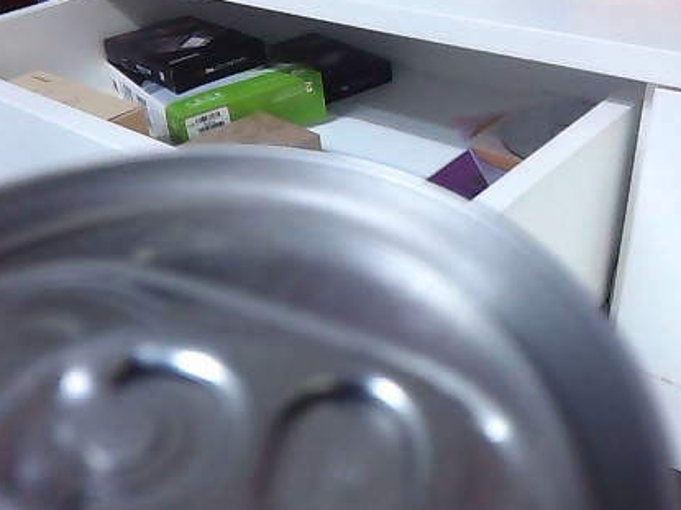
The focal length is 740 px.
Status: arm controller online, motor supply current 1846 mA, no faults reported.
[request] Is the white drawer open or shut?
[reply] Open
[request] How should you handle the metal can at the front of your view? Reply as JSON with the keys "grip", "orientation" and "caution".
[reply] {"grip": "hold it firmly around the sides without crushing it", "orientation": "keep it upright if it may hold liquid", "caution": "avoid catching or pulling the tab on top"}
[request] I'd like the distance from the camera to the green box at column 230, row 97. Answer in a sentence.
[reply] From the viewpoint of this photo, the green box at column 230, row 97 is 629 millimetres away.
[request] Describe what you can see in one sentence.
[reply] The top of a silvery metal can fills the foreground, and behind it is a white drawer with several boxes inside, including black, green and white, brown and purple ones.
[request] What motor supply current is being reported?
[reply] 1846 mA
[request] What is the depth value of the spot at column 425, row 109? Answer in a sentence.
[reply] The distance between the lens and the spot at column 425, row 109 is 655 millimetres.
